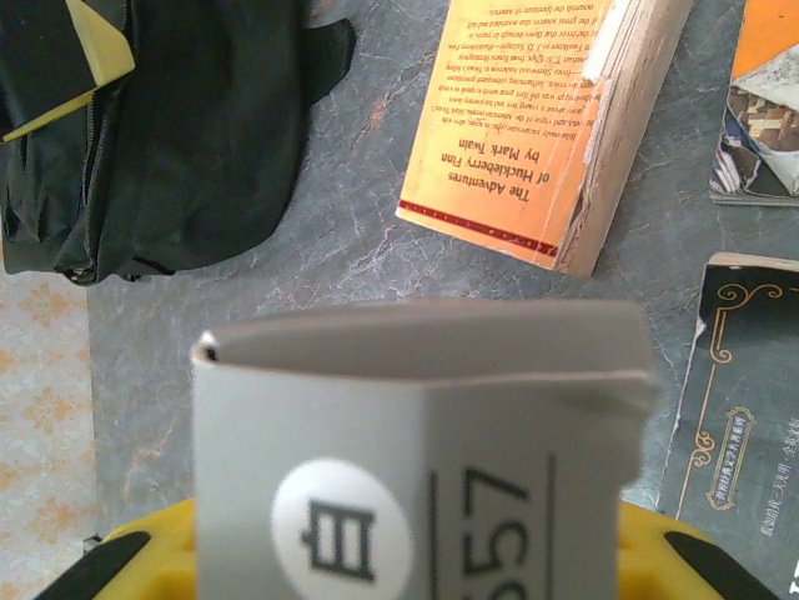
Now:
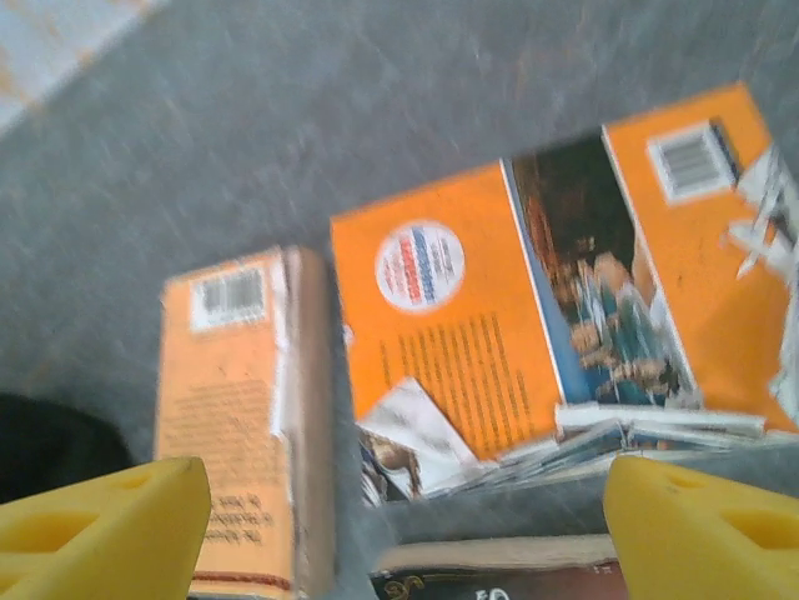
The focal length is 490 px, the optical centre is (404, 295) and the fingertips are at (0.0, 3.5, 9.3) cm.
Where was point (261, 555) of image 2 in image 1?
[524, 216]
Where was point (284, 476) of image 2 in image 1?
[585, 132]
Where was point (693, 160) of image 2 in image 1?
out of view
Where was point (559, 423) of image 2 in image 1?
out of view
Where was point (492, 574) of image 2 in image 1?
out of view
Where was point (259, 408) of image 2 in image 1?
[576, 44]
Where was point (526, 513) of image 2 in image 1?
out of view
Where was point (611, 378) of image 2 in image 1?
out of view
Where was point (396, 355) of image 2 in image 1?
out of view
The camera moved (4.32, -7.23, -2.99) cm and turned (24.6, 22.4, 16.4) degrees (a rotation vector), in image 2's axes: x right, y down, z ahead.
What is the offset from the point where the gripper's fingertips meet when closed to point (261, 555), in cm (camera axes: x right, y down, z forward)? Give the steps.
Same point in image 1: (524, 216)
Lens distortion: small
Corrected for the turn = (524, 216) rotated by (-24.6, -22.4, -16.4) degrees = (333, 427)
Disparity in y = 427 - 555 = -128 px
Pixels from centre = 427 - 295 = 132 px
Depth = (focal length * move down - pixels from centre * move ahead) / disparity = (490 * (-7.23) - 132 * (-2.99)) / (-128) = (-3542.7 - (-394.68)) / (-128) = -3148.02 / (-128) = 24.6 cm
Right of the camera = (x - centre x) * depth / focal length = (261 - 404) * 24.6 / 490 = -7.2 cm
Down from the camera = (y - centre y) * depth / focal length = (555 - 295) * 24.6 / 490 = 13.1 cm
From the fingertips = (right, down, depth) - fingertips = (-7.2, 13.1, 24.6) - (0.0, 3.5, 9.3) = (-7.2, 9.6, 15.3) cm
Between the fingers? no
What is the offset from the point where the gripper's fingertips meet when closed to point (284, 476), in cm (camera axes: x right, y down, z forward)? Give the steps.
Same point in image 1: (585, 132)
Lens distortion: small
Corrected for the turn = (585, 132) rotated by (-24.6, -22.4, -16.4) degrees = (363, 337)
Disparity in y = 337 - 476 = -139 px
Pixels from centre = 337 - 295 = 42 px
Depth = (focal length * move down - pixels from centre * move ahead) / disparity = (490 * (-7.23) - 42 * (-2.99)) / (-139) = (-3542.7 - (-125.58)) / (-139) = -3417.12 / (-139) = 24.6 cm
Right of the camera = (x - centre x) * depth / focal length = (284 - 404) * 24.6 / 490 = -6.0 cm
Down from the camera = (y - centre y) * depth / focal length = (476 - 295) * 24.6 / 490 = 9.1 cm
From the fingertips = (right, down, depth) - fingertips = (-6.0, 9.1, 24.6) - (0.0, 3.5, 9.3) = (-6.0, 5.6, 15.3) cm
Between the fingers? no
